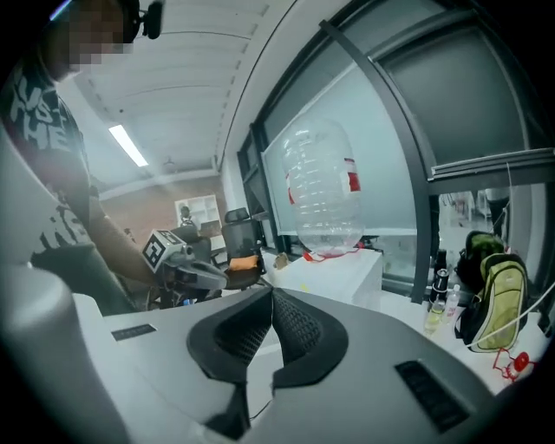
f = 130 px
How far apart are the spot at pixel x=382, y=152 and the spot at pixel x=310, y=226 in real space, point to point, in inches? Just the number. 28.7
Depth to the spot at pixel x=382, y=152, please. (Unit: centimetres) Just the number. 61.8
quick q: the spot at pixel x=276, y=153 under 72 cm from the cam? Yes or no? No
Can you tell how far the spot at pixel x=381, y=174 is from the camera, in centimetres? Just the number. 67.4
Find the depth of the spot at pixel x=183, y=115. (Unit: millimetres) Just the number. 1404
